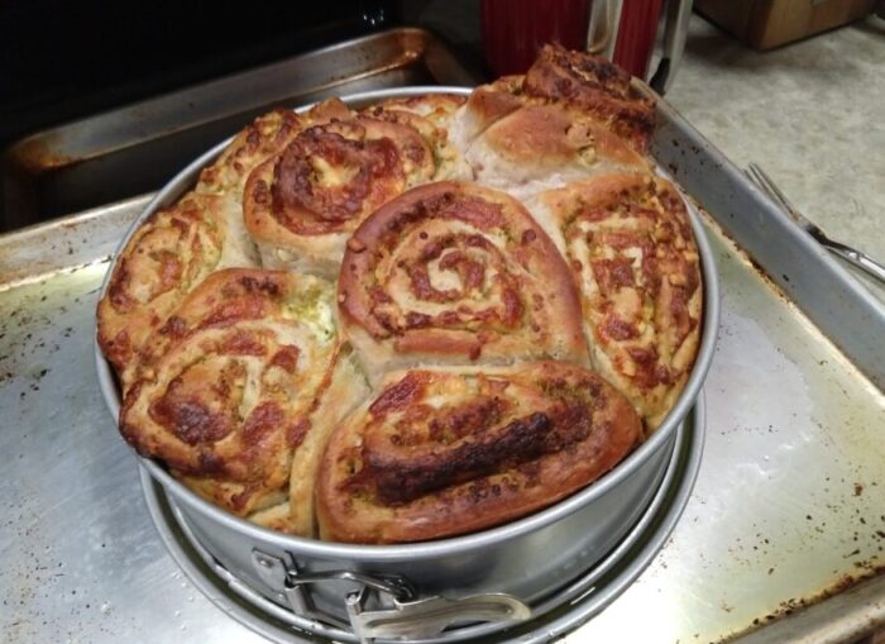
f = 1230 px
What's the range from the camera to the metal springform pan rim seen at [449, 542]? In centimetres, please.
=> 43.7
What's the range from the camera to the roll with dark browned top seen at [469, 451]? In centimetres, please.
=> 44.8
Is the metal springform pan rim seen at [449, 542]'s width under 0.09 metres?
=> no
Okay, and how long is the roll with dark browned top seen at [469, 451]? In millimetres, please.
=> 120
